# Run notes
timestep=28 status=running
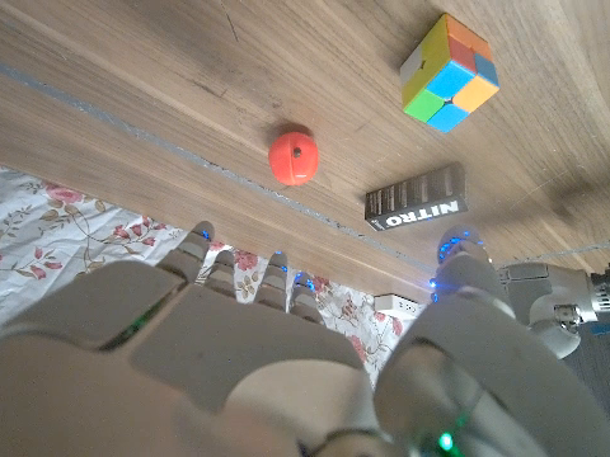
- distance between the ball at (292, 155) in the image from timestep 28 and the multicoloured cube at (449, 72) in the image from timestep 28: 16.0 centimetres
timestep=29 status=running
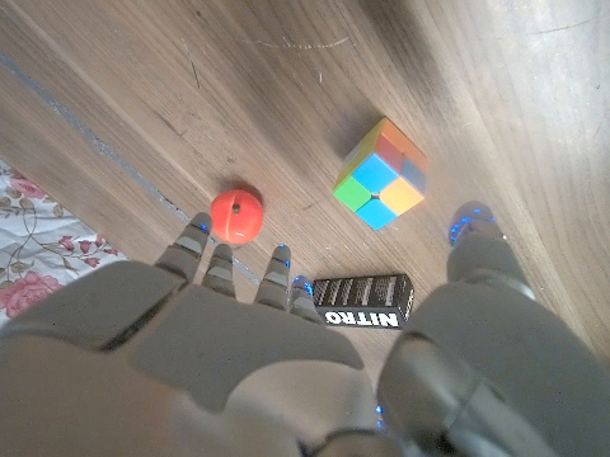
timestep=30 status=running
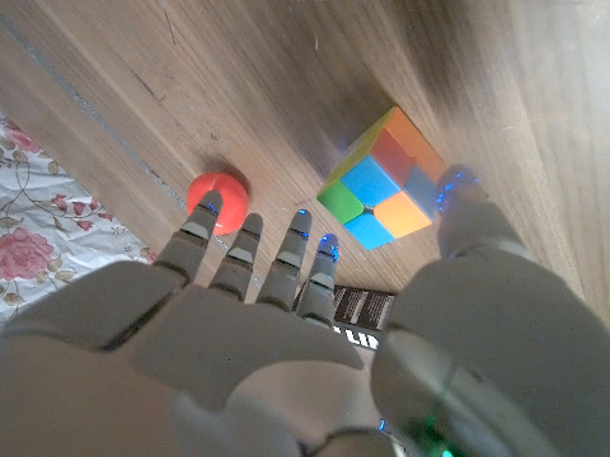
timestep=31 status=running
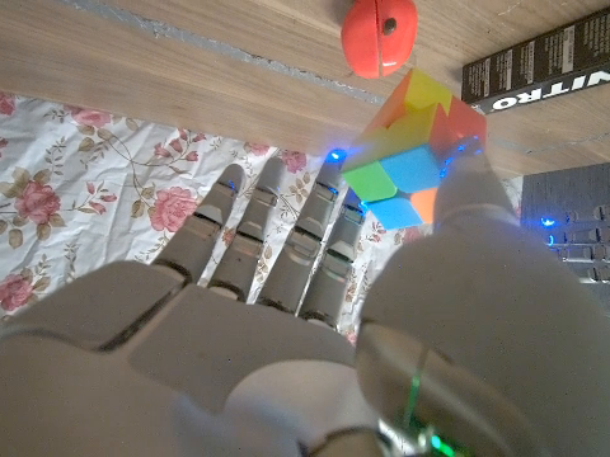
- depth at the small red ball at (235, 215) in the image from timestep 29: 29.9 centimetres
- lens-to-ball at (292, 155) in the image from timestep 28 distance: 31.6 centimetres
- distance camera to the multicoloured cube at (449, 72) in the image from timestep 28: 21.1 centimetres
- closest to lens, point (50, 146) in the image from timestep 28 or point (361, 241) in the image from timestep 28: point (50, 146) in the image from timestep 28
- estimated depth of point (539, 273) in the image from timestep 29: 27.1 centimetres
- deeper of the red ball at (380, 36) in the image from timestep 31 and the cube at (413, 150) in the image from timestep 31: the red ball
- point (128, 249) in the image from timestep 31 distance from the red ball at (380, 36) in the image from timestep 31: 47.3 centimetres
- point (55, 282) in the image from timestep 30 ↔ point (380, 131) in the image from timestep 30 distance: 58.7 centimetres
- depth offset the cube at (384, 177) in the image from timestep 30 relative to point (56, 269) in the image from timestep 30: -33.3 centimetres
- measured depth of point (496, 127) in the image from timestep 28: 31.2 centimetres
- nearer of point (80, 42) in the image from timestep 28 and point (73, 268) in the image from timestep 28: point (80, 42) in the image from timestep 28
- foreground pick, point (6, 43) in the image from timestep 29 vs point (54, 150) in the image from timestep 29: point (6, 43) in the image from timestep 29
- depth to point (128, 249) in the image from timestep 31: 47.9 centimetres
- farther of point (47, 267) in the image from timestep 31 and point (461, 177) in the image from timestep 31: point (47, 267) in the image from timestep 31
